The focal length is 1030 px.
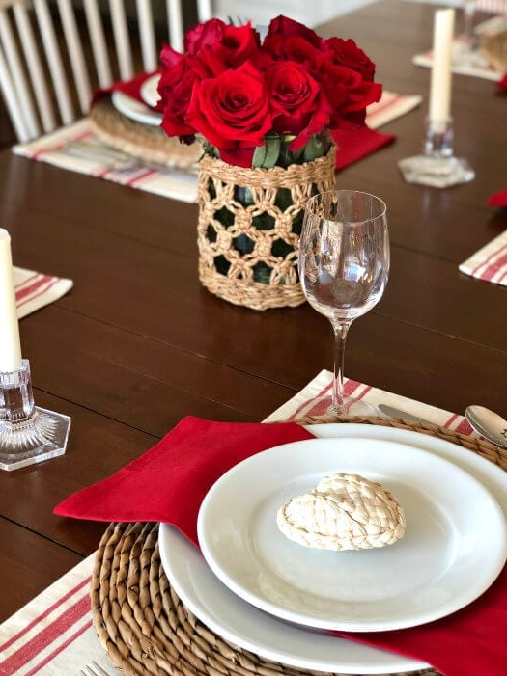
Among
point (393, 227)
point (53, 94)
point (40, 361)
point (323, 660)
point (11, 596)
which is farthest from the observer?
point (53, 94)

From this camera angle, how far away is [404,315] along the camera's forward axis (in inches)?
43.7

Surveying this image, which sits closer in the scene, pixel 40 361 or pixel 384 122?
pixel 40 361

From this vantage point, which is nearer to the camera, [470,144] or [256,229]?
[256,229]

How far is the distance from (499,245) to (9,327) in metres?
0.63

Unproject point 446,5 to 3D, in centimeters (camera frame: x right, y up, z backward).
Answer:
(39, 67, -207)

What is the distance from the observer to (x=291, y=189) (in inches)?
40.9

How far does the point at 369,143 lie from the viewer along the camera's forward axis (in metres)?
1.51

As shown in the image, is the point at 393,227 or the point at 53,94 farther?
the point at 53,94

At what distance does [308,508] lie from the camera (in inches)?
26.6

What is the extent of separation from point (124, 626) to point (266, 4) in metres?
3.80

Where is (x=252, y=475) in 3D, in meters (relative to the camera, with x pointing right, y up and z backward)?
(0.00, -0.10, -0.75)

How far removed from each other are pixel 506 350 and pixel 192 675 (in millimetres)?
544

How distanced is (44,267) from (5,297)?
1.23 ft

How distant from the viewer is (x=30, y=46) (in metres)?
1.83

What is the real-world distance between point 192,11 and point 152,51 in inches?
101

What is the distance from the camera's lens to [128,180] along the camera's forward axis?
1412mm

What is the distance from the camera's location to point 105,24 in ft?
15.9

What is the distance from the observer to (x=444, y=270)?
1.20 metres

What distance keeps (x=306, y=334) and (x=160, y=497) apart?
1.19 ft

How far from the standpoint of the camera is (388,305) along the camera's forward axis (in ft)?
3.71

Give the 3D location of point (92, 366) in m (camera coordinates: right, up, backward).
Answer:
(-0.16, -0.03, -1.01)

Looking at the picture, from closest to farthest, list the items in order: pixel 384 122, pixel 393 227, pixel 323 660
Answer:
pixel 323 660 → pixel 393 227 → pixel 384 122
